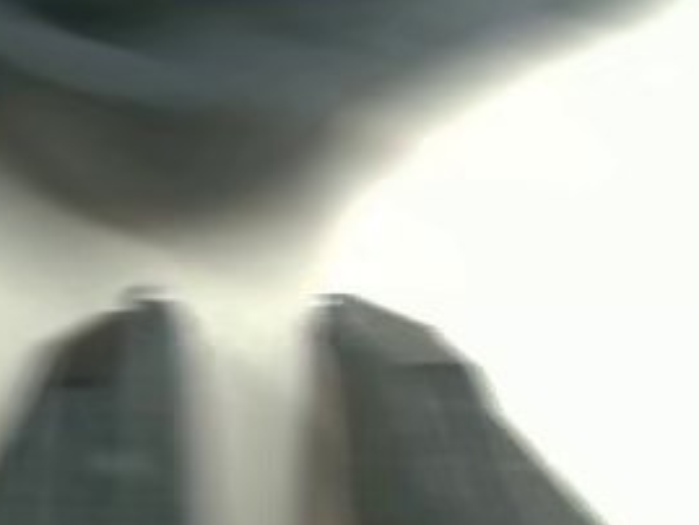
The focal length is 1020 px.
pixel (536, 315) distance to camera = 0.11 metres
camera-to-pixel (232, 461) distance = 0.10 metres
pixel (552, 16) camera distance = 0.11 metres
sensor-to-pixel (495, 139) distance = 0.12 metres
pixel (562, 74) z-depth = 0.12 metres
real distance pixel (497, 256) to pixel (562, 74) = 0.02 metres
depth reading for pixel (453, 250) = 0.11 metres
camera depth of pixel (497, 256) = 0.11 metres
